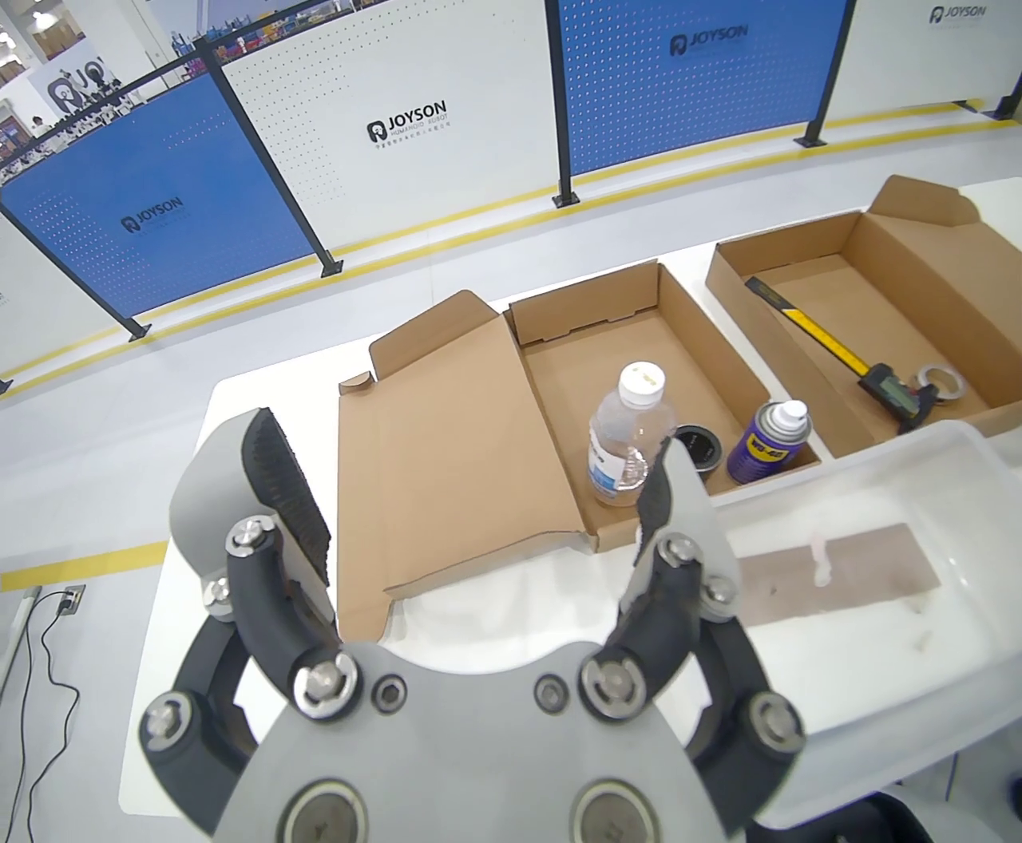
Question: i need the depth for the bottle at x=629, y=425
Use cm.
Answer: The camera is 29.2 centimeters from the bottle at x=629, y=425.

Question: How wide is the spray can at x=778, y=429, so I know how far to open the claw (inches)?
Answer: Maybe 1.8 inches.

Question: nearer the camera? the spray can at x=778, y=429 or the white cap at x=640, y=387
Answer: Closer: the white cap

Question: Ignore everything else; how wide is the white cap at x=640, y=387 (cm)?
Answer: I'd put it at 3.1 centimeters.

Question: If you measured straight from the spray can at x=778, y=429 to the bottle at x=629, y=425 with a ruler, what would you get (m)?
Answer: About 0.136 meters.

